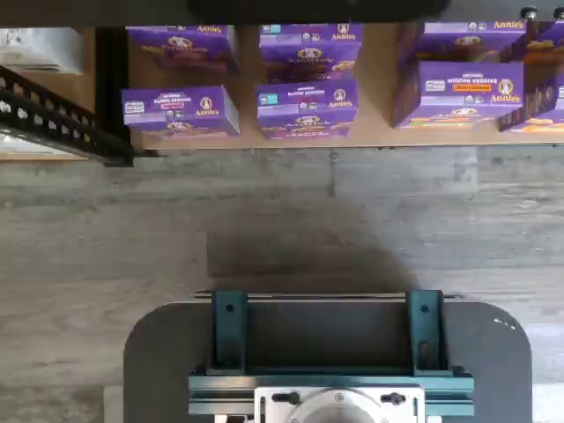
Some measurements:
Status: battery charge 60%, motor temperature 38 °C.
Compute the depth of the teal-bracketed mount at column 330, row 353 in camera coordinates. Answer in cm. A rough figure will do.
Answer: 66
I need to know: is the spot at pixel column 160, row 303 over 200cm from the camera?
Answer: no
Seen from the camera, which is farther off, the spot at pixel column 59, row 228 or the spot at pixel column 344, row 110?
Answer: spot at pixel column 59, row 228
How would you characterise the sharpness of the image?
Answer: Somewhat soft and low in resolution.
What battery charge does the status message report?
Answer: The reported battery charge is 60%.
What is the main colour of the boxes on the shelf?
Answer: Purple.
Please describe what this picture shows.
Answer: The picture is a downward view of purple Annie's boxes on a shelf, a grey wood-look floor, and a dark piece of equipment with teal brackets in the foreground.
